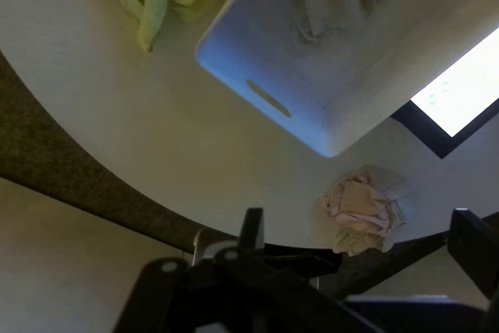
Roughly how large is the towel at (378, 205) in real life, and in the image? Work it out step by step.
True size ≈ 21.4 cm
Edge pixels: (332, 219), (411, 197)
Apparent size = √((411 − 332)² + (219 − 197)²) = 82 px
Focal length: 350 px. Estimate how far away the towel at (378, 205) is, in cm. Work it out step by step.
Depth = focal length × true size / apparent size = 350 × 21.4 / 82 = 91.3 cm
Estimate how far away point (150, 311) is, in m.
0.09
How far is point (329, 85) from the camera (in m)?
0.68
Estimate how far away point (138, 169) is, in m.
0.82
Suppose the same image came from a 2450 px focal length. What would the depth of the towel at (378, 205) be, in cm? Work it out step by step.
Depth = focal length × true size / apparent size = 2450 × 21.4 / 82 = 639.4 cm
